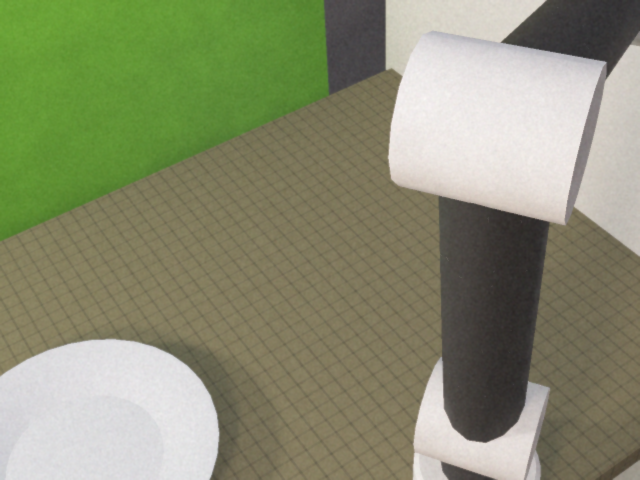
Between the point at (547, 432) and the point at (404, 197), which is at greater depth?
the point at (404, 197)

Estimate depth: the point at (173, 52). (in cm)
approximately 123.6 cm

How far away does the point at (38, 410) sit from the point where this was shot? (in cm)
approximately 85.2 cm

